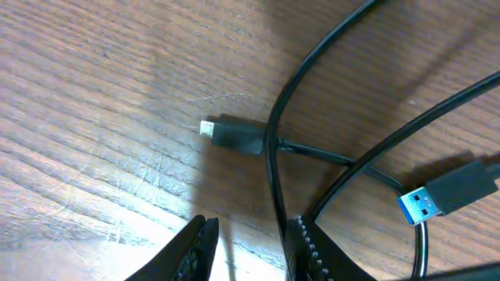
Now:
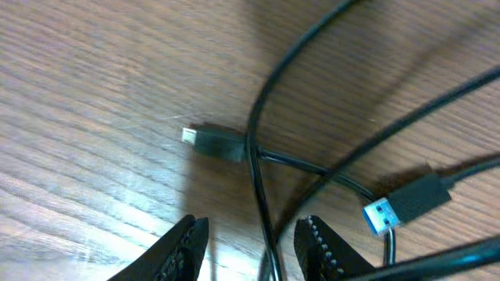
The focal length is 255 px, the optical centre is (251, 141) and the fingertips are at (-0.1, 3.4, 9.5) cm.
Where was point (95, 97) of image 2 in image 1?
[125, 78]
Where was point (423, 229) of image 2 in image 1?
[465, 220]
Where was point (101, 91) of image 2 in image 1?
[131, 72]
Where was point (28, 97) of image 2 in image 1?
[60, 77]
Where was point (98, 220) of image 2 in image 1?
[127, 202]
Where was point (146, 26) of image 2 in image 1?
[175, 4]
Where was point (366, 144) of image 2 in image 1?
[404, 129]
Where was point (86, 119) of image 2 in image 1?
[116, 100]
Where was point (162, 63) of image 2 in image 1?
[191, 44]
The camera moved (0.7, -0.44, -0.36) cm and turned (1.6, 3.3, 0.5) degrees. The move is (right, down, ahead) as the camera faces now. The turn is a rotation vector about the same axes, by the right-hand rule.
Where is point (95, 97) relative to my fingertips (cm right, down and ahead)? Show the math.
In image 1: (125, 78)
Lens distortion: small
Corrected for the turn = (125, 78) rotated by (-1.6, -3.3, -0.5) degrees = (107, 85)
Disparity in x = 107 - 95 = 12 px
Pixels from centre = 107 - 251 = -144 px
Depth = (focal length * move right - pixels from centre * move ahead) / disparity = (255 * 0.7 - (-144) * (-0.36)) / 12 = (178.5 - 51.84) / 12 = 126.66 / 12 = 10.6 cm
Right of the camera = (x - centre x) * depth / focal length = (95 - 251) * 10.6 / 255 = -6.5 cm
Down from the camera = (y - centre y) * depth / focal length = (97 - 141) * 10.6 / 255 = -1.8 cm
Offset = (right, down, depth) - fingertips = (-6.5, -1.8, 10.6) - (-0.1, 3.4, 9.5) = (-6.4, -5.2, 1.1) cm
Between the fingers? no
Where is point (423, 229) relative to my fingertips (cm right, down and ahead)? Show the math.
In image 1: (465, 220)
Lens distortion: small
Corrected for the turn = (465, 220) rotated by (-1.6, -3.3, -0.5) degrees = (443, 222)
Disparity in x = 443 - 423 = 20 px
Pixels from centre = 443 - 251 = 192 px
Depth = (focal length * move right - pixels from centre * move ahead) / disparity = (255 * 0.7 - 192 * (-0.36)) / 20 = (178.5 - (-69.12)) / 20 = 247.62 / 20 = 12.4 cm
Right of the camera ~ 8.5 cm
Down from the camera ~ 4.4 cm
Offset = (right, down, depth) - fingertips = (8.5, 4.4, 12.4) - (-0.1, 3.4, 9.5) = (8.6, 1.0, 2.9) cm
Between the fingers? no
